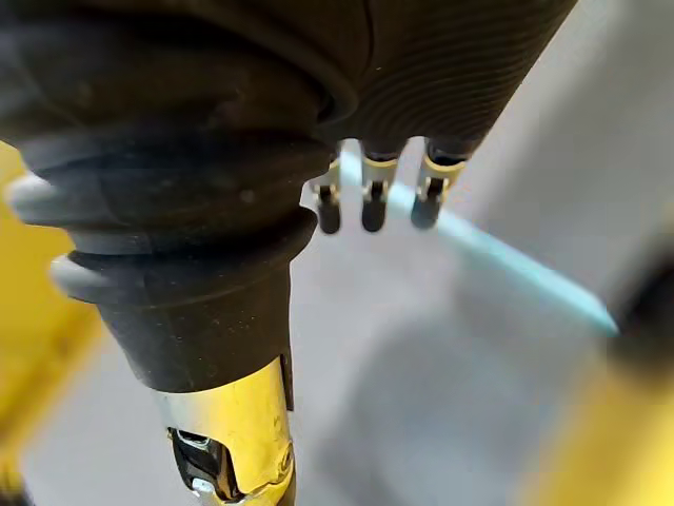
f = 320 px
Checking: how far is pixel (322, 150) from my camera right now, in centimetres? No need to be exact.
The camera is 6 centimetres from pixel (322, 150).
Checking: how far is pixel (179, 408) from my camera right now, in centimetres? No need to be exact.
The camera is 7 centimetres from pixel (179, 408).
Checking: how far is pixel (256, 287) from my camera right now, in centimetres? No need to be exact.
The camera is 6 centimetres from pixel (256, 287).
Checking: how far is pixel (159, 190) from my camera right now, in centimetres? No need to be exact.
The camera is 5 centimetres from pixel (159, 190).
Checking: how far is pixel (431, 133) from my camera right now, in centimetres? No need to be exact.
The camera is 9 centimetres from pixel (431, 133).
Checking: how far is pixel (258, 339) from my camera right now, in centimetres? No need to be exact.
The camera is 7 centimetres from pixel (258, 339).
